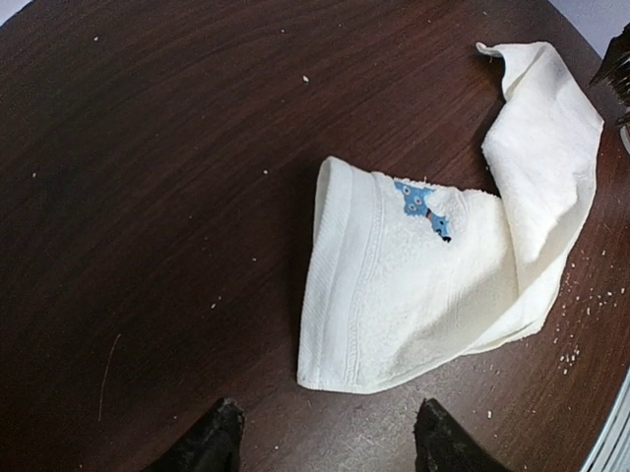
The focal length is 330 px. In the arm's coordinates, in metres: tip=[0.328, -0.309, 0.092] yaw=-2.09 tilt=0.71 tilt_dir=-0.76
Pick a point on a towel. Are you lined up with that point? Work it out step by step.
Towel: pixel (429, 274)
Where the gripper would land if lowered straight down: (297, 382)
Gap right in the image ≈ 0.076 m
Gap up in the image ≈ 0.060 m
Image right, in the arm's axes = (cos(yaw), sin(yaw)) = (cos(-2.09), sin(-2.09)) = (-0.496, -0.868)
Image up, in the arm's axes = (-sin(yaw), cos(yaw)) = (0.868, -0.496)
Move = gap right × image right + gap up × image up = 0.076 × (-0.496, -0.868) + 0.060 × (0.868, -0.496) = (0.014, -0.096) m
Goal = tip + move = (0.328, -0.309) + (0.014, -0.096) = (0.342, -0.405) m
Length of the move = √(0.014² + (-0.096)²) = 0.097 m
Lined up (within 0.02 m)? 0.097 ≥ 0.02, so no
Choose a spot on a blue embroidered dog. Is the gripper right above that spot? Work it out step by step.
Blue embroidered dog: pixel (416, 206)
Where the gripper would land if lowered straight down: (297, 382)
Gap right in the image ≈ 0.067 m
Gap up in the image ≈ 0.098 m
Image right, in the arm's axes = (cos(yaw), sin(yaw)) = (cos(-2.09), sin(-2.09)) = (-0.496, -0.868)
Image up, in the arm's axes = (-sin(yaw), cos(yaw)) = (0.868, -0.496)
Move = gap right × image right + gap up × image up = 0.067 × (-0.496, -0.868) + 0.098 × (0.868, -0.496) = (0.052, -0.107) m
Goal = tip + move = (0.328, -0.309) + (0.052, -0.107) = (0.380, -0.416) m
Length of the move = √(0.052² + (-0.107)²) = 0.119 m
Lined up (within 0.02 m)? 0.119 ≥ 0.02, so no
